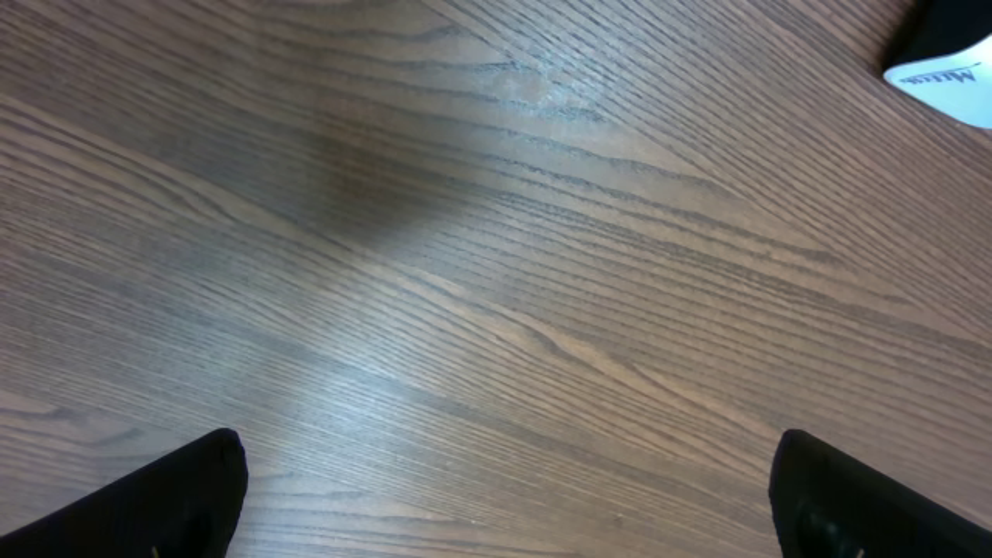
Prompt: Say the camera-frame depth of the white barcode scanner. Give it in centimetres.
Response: 23.6

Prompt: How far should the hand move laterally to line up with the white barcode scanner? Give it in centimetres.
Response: right: 20.9

